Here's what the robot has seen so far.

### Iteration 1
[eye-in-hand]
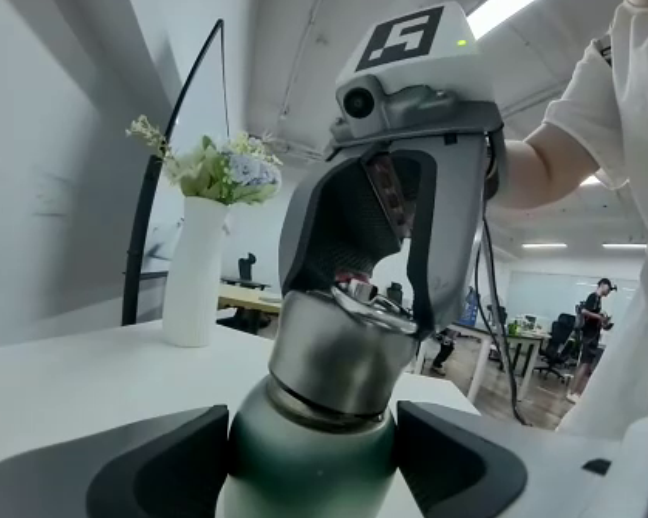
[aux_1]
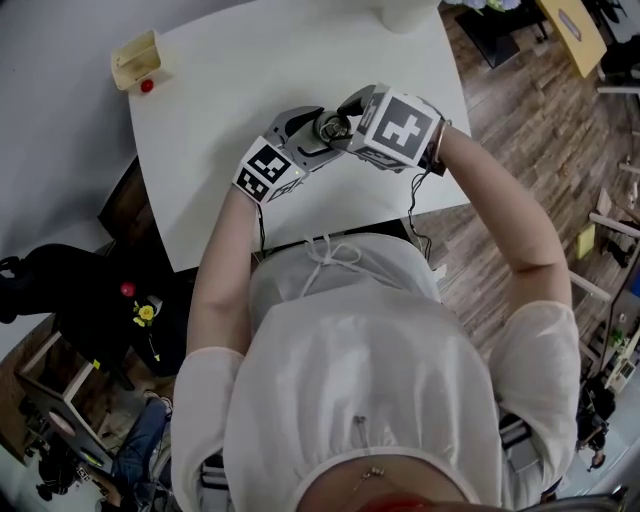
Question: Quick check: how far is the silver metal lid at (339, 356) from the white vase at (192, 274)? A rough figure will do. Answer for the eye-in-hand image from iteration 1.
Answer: 13 inches

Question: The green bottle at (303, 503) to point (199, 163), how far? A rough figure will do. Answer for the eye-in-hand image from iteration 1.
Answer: 16 inches


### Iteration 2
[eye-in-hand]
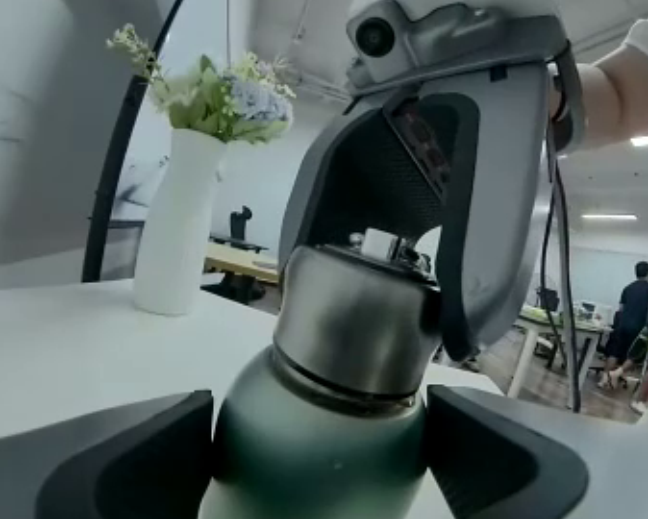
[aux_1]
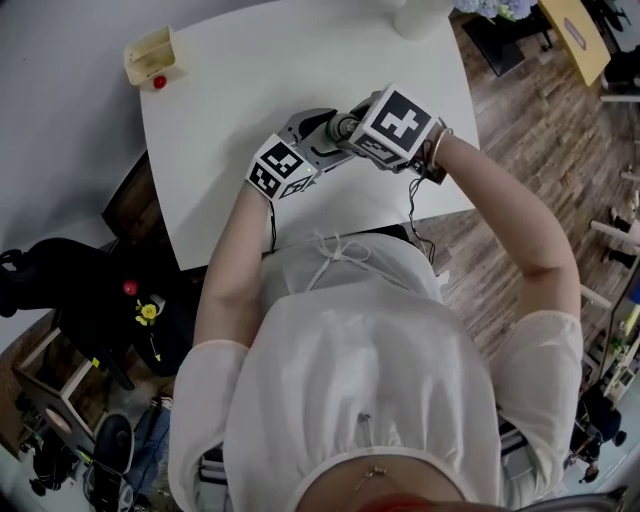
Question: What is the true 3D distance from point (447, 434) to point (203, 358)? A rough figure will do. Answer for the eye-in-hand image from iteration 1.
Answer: 13 inches

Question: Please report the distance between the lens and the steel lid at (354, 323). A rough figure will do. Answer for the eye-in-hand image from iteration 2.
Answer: 3 inches

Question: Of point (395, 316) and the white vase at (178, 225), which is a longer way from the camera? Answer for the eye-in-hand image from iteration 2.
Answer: the white vase at (178, 225)

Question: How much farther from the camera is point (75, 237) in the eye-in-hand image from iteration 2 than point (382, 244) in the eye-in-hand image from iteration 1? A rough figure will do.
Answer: 26 inches

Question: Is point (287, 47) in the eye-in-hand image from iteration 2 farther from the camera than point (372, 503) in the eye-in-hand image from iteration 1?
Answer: yes

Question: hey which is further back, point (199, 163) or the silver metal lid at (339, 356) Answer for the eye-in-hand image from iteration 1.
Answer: point (199, 163)

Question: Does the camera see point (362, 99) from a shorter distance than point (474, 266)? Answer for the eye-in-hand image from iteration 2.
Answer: no

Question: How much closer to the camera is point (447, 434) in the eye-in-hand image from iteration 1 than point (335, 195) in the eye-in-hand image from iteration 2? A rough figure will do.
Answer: 3 inches

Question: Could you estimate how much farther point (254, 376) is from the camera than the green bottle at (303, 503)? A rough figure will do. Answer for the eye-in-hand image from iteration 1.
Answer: 9 inches

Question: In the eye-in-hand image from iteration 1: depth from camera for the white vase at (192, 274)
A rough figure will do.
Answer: 13 inches

